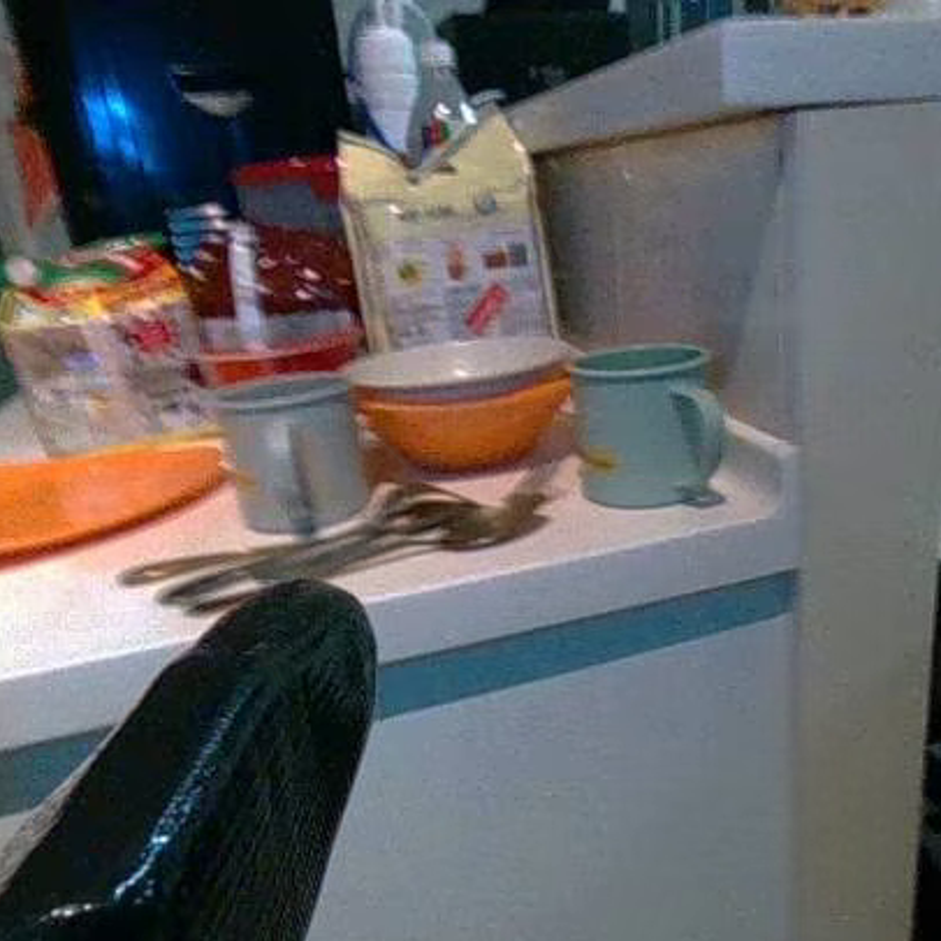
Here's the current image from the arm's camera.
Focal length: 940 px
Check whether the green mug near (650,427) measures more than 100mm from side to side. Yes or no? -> no
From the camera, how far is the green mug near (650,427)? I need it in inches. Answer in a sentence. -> Relative to the camera, the green mug near (650,427) sits at a depth of 20.7in.
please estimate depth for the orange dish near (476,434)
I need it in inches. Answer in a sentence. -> In camera coordinates, the orange dish near (476,434) has a depth of 23.4in.
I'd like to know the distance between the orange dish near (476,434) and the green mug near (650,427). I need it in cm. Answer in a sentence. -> Going straight from the orange dish near (476,434) to the green mug near (650,427) covers 12.8cm.
